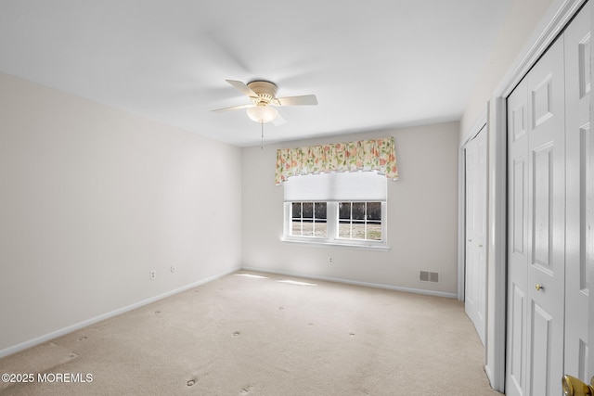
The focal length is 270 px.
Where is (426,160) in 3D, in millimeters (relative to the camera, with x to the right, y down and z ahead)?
(1934, -555, 3971)

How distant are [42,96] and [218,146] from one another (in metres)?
2.51

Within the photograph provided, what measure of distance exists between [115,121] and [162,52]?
1719mm

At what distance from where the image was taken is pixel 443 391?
1.93 m

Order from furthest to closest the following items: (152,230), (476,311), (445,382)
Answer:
(152,230), (476,311), (445,382)

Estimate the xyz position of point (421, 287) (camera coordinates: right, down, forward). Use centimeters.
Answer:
(188, 134, 400)

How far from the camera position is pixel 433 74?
2455 mm

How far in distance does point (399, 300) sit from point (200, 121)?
150 inches

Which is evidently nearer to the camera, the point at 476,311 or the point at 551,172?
the point at 551,172

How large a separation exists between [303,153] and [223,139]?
1485 millimetres

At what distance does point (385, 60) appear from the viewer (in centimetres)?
221

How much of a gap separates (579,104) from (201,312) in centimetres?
370

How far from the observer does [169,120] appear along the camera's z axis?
3779 millimetres

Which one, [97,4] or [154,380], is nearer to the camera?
[97,4]

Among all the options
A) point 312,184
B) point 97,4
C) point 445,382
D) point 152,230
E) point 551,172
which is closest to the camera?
point 551,172

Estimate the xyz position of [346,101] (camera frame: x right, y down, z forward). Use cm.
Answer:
(58, -112, 308)

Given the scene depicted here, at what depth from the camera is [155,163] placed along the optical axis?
12.5ft

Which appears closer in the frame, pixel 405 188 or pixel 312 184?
pixel 405 188

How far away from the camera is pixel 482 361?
2291mm

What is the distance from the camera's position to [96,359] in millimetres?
2344

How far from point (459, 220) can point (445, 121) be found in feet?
4.66

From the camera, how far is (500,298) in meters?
1.88

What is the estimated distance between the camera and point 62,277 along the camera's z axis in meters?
2.80
